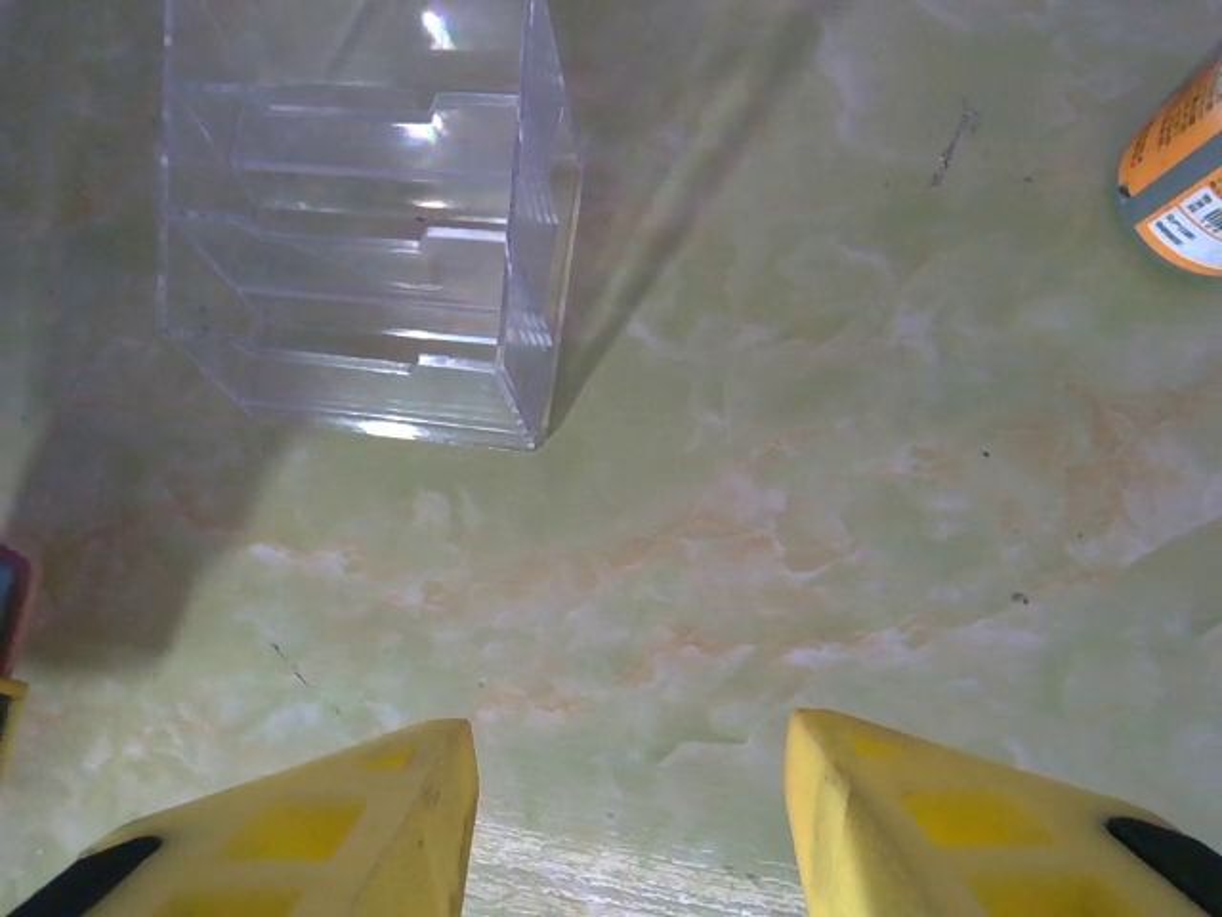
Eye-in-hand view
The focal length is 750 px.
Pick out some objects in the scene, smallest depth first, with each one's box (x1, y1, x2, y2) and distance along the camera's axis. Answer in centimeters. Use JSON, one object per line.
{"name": "orange bottle", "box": [1119, 42, 1222, 277], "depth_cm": 18.8}
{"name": "clear acrylic organizer", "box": [158, 0, 580, 449], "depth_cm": 24.9}

